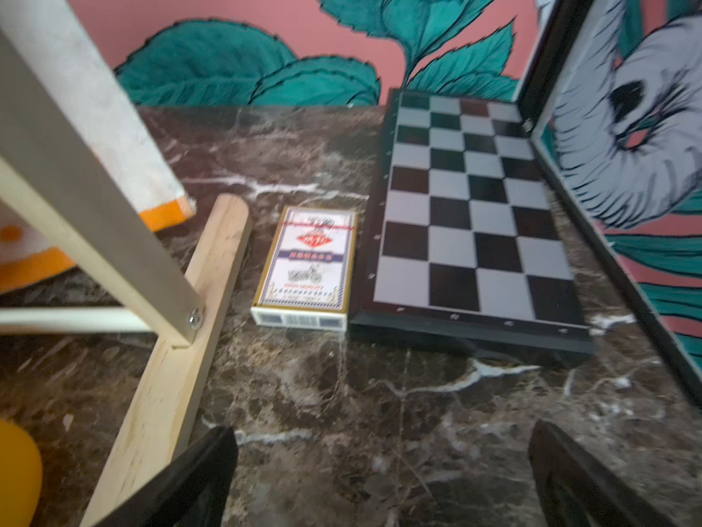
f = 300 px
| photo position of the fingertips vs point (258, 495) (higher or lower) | higher |
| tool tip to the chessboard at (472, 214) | 17 cm |
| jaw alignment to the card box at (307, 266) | left: 5 cm, up: 0 cm |
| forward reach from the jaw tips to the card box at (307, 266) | 12 cm |
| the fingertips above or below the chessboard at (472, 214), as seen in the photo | below |
